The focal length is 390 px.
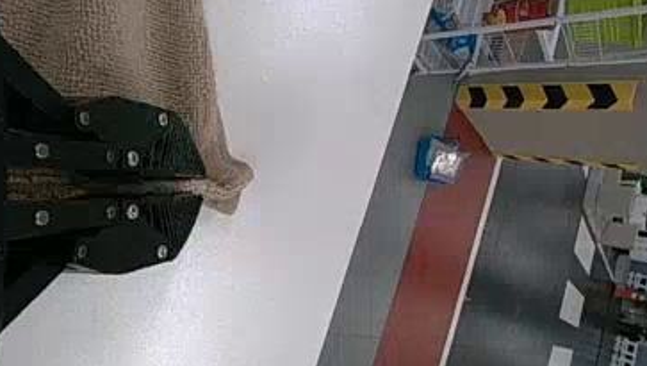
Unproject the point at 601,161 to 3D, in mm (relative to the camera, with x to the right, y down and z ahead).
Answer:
(1610, -124, 2191)

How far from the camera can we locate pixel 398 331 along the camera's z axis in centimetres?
206.5

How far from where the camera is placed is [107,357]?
18.8 cm

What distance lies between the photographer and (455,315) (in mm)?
2590

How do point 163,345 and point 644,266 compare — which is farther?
point 644,266

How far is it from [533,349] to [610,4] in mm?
4389

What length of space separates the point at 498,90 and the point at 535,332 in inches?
140.46

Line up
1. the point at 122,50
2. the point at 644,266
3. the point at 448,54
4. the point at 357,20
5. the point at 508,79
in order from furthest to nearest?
the point at 644,266 → the point at 508,79 → the point at 448,54 → the point at 357,20 → the point at 122,50

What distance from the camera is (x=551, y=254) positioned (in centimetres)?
440.6

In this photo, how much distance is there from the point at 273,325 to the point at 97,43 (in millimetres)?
195

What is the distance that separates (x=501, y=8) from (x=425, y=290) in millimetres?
1521

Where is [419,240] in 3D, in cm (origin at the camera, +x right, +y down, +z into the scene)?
(52.4, 31.0, 209.3)

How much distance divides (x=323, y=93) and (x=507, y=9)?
1408 millimetres

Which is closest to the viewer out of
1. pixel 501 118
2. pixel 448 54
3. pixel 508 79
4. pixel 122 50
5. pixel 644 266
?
pixel 122 50

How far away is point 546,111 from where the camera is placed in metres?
1.940

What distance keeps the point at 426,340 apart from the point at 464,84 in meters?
1.520

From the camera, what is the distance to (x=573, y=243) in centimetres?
522.3

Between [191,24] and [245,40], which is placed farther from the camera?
[245,40]

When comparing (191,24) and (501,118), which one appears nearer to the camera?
(191,24)

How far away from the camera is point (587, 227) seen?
232.73 inches

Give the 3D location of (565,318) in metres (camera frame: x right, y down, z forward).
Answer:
(3.552, 1.985, 5.559)

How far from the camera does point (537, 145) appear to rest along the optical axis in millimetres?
2310

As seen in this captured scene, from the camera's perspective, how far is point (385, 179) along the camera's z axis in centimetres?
177.7
